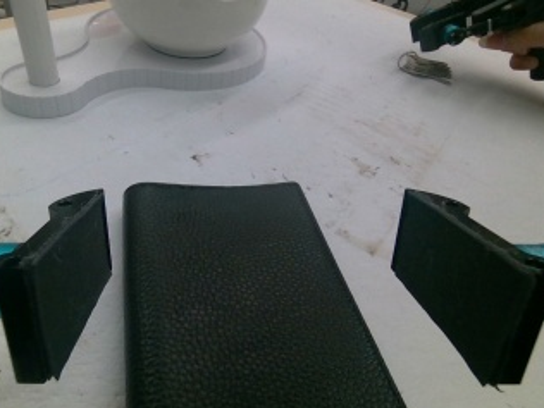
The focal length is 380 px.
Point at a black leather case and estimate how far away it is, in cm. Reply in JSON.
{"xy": [250, 340], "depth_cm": 13.9}
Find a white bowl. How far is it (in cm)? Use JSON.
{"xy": [190, 28], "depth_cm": 28.5}
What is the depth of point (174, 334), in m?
0.14
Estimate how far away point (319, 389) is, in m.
0.13
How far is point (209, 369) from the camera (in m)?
0.13
